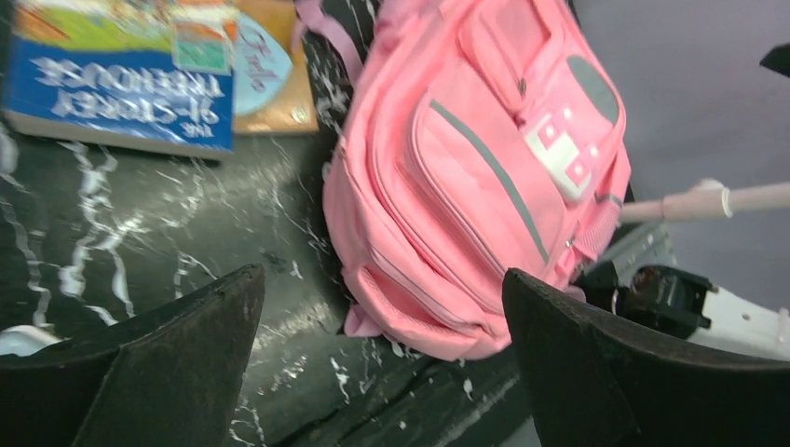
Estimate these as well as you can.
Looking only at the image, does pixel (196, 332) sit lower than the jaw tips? Yes.
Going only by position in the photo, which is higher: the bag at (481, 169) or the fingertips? The bag at (481, 169) is higher in the photo.
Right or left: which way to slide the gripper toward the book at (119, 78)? Left, judging by the image.
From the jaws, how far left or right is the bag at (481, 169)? It's 8.2 cm right.
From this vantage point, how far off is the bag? I'd say 34.2 cm.
